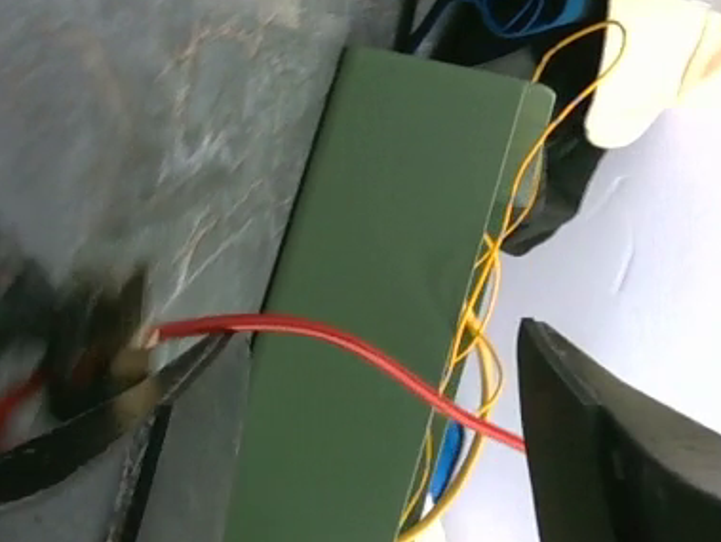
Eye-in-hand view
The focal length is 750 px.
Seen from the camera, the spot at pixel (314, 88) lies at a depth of 0.225 meters.
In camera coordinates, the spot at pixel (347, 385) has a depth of 0.224 meters.
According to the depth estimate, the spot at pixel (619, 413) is 0.095 meters from the camera.
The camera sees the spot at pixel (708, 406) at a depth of 0.639 meters.
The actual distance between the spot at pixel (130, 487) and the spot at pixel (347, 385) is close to 0.143 meters.
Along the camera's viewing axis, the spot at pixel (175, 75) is 0.144 meters out.
